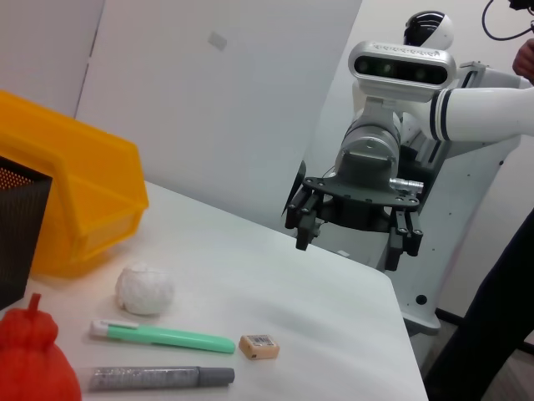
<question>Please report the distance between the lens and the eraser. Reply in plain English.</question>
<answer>The camera is 46.7 cm from the eraser.</answer>
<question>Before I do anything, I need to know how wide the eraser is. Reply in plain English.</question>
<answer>Close to 2.3 cm.</answer>
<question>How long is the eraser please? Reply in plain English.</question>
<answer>Approximately 3.8 cm.</answer>
